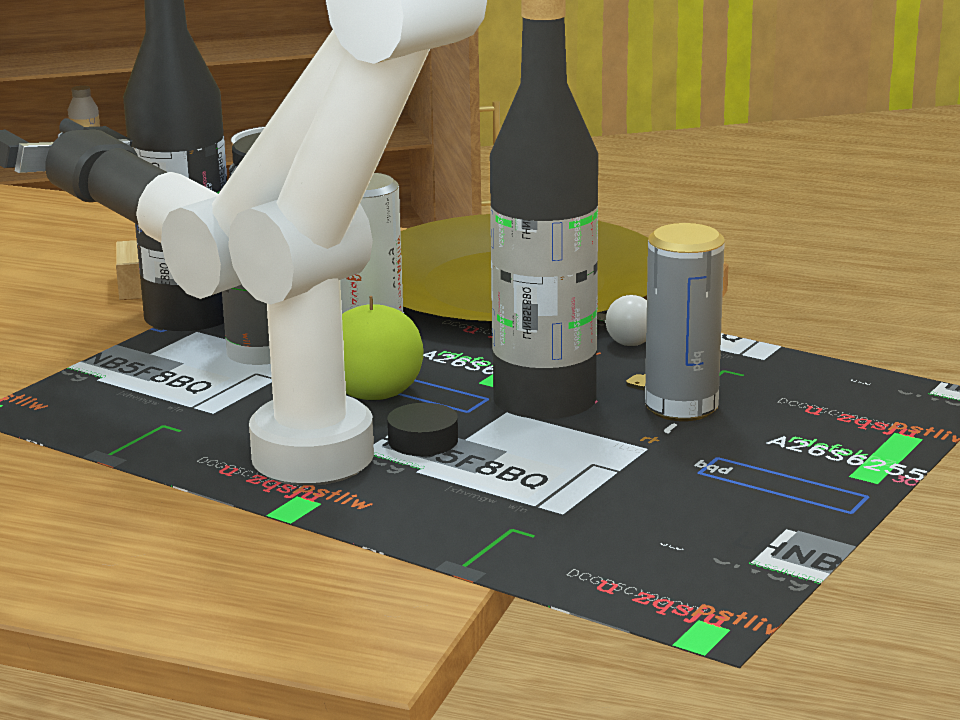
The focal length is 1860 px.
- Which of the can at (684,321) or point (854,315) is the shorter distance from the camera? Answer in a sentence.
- Weighing the can at (684,321) against point (854,315) for camera distance, the nearer is the can at (684,321).
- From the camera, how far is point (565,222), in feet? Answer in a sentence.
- Point (565,222) sits 4.2 feet from the camera.
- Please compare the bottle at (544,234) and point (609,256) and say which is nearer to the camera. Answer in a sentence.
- Of the two, the bottle at (544,234) and point (609,256), the one nearest the camera is the bottle at (544,234).
